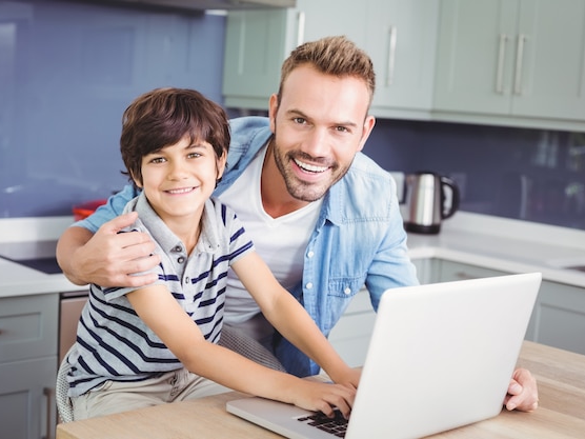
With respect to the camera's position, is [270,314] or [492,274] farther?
[492,274]

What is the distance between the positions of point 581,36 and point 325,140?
1860 mm

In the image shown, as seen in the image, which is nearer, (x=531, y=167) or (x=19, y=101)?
(x=19, y=101)

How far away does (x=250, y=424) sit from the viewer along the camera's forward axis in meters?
1.38

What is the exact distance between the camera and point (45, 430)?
2.60 metres

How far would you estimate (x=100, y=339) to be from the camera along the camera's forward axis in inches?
68.4

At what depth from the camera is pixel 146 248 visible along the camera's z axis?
1595mm

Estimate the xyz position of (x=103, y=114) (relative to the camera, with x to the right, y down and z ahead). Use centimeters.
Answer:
(-68, -38, 325)

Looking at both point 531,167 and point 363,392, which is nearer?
point 363,392

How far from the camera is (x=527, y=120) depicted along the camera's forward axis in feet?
11.6

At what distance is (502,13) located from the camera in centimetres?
359

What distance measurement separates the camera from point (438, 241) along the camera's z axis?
3.61 meters

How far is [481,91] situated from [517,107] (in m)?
0.19

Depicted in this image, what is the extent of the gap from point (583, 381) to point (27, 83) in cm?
210

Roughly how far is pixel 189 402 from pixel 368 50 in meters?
2.34

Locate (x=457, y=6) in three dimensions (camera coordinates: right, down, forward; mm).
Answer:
(694, -896, 3765)

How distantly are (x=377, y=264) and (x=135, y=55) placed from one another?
62.2 inches

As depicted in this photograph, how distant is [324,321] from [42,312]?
83 centimetres

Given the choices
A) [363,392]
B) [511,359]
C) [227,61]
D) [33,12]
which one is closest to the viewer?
[363,392]

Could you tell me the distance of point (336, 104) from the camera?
184 centimetres

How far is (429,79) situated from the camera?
3.86m

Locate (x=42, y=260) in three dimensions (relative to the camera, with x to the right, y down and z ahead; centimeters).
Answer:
(-78, 13, 279)

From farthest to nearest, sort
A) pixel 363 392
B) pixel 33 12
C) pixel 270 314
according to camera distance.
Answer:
pixel 33 12 > pixel 270 314 > pixel 363 392
